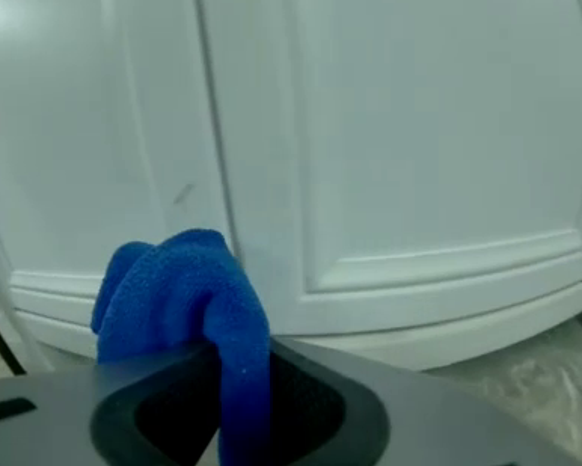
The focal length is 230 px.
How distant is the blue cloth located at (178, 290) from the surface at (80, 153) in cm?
~10 centimeters
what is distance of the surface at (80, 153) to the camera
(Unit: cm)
~9 centimeters
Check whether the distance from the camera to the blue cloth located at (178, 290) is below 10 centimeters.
yes
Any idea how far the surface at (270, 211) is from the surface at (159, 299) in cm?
~6 centimeters
